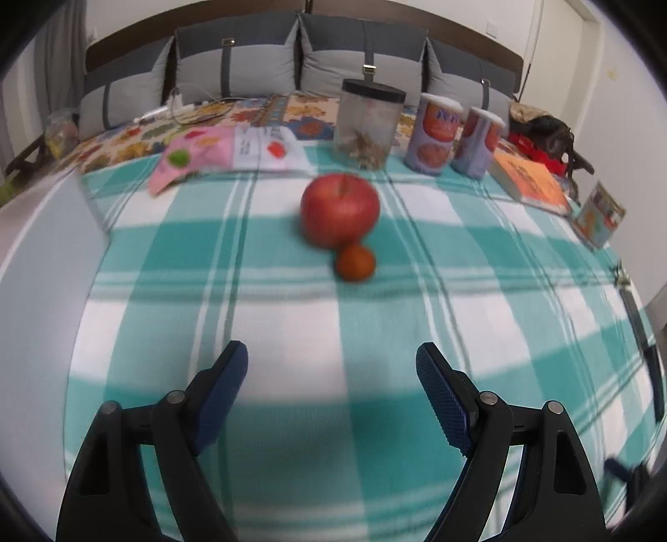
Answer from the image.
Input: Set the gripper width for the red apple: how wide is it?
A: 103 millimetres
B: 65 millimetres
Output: B
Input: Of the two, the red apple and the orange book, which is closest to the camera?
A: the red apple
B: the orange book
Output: A
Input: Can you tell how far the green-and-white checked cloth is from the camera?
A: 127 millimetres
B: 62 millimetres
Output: A
